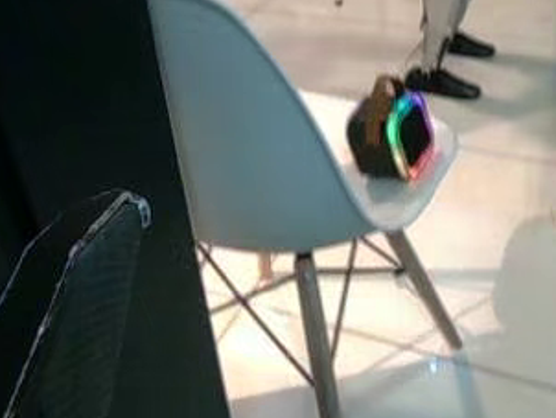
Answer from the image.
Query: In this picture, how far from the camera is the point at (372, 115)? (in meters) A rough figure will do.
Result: 0.84 meters
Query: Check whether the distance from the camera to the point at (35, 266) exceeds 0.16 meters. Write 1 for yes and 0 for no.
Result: 0
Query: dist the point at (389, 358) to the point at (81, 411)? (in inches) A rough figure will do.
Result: 43 inches
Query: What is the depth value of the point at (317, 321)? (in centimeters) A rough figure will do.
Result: 86 centimeters
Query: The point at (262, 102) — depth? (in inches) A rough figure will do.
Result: 24 inches
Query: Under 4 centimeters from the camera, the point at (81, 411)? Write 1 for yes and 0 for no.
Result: 0
